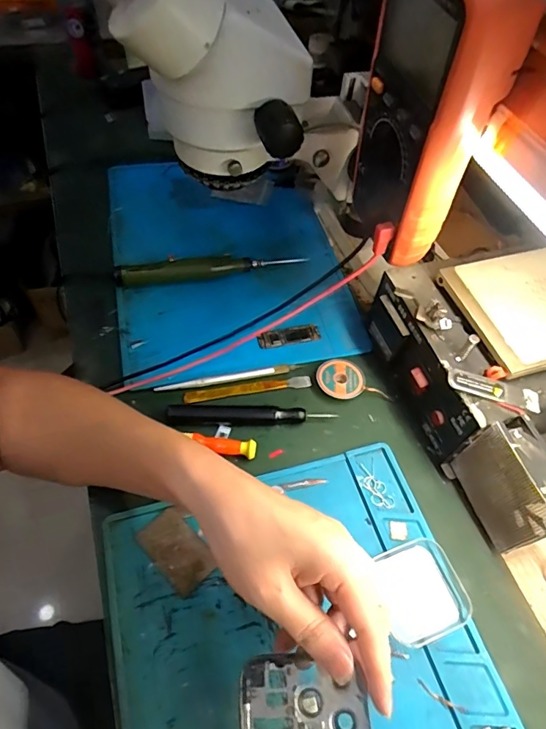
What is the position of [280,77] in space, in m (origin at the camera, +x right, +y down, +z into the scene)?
(0.005, -0.205, 0.334)

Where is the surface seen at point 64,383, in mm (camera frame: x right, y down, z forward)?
(-164, 15, 366)

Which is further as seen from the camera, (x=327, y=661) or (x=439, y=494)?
(x=439, y=494)

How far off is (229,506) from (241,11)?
12.37 inches

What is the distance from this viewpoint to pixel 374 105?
309 millimetres

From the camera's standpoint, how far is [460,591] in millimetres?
340

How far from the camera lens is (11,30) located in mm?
763

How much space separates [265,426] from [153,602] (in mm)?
166

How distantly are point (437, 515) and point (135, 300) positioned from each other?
1.172 feet

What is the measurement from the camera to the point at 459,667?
321mm

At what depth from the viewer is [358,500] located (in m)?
0.385

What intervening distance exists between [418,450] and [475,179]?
331 millimetres

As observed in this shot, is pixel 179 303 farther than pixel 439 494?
Yes

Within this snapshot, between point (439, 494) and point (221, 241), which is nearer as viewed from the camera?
point (439, 494)

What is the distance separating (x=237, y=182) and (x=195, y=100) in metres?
0.085

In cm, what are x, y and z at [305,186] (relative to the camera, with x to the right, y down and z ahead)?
(4.2, -23.4, 61.4)

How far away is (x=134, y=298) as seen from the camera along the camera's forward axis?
492 millimetres

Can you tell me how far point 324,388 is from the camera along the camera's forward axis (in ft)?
1.439

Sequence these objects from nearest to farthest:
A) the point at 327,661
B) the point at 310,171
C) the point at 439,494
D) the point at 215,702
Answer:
the point at 327,661, the point at 215,702, the point at 439,494, the point at 310,171

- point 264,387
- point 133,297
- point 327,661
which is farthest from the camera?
point 133,297

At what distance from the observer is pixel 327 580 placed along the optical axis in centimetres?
25.2

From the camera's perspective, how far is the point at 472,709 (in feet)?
1.007

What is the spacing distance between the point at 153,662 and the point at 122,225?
0.457m
